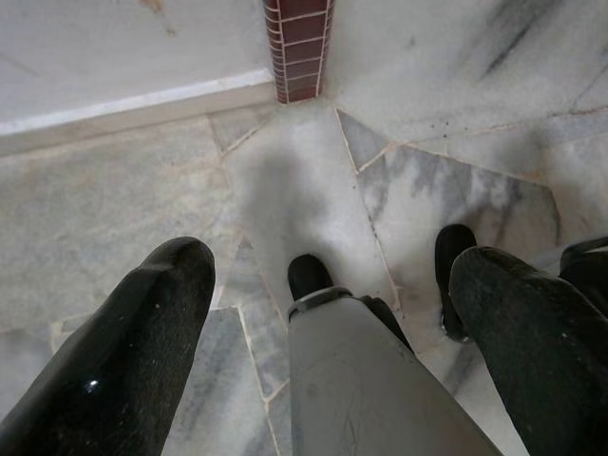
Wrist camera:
Point to a grey marble floor, then give the depth in cm.

(304, 180), 66.1 centimeters

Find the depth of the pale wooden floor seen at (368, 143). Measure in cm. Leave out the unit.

not in this picture

Tell me the distance between the camera and the surface at (82, 284). Measure in cm. Leave out the unit.

65.5

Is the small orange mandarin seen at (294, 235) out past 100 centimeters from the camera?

not visible

